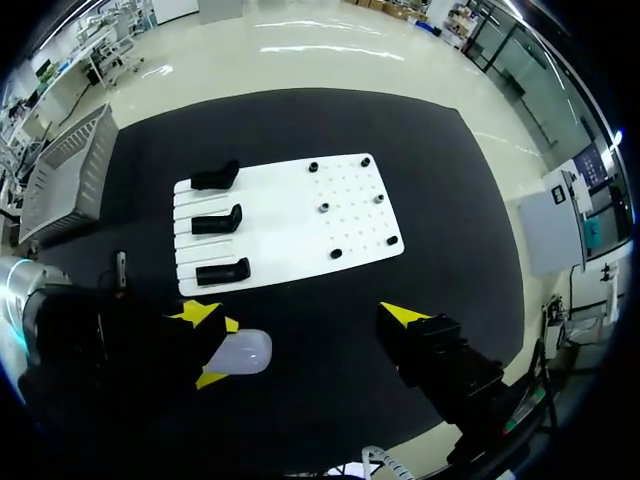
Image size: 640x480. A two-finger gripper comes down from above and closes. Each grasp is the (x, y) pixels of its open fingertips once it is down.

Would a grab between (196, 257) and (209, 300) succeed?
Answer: Yes

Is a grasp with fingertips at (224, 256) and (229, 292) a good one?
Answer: Yes

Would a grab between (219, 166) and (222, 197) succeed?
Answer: Yes

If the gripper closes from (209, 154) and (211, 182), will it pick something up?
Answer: No

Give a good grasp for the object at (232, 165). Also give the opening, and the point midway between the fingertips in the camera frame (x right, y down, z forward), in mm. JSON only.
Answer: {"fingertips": [[216, 198], [218, 167]], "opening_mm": 47, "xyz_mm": [-118, -67, 252]}

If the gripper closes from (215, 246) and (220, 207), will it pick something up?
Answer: Yes

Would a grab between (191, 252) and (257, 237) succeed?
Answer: No

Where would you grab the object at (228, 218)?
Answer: [[219, 210], [221, 242]]

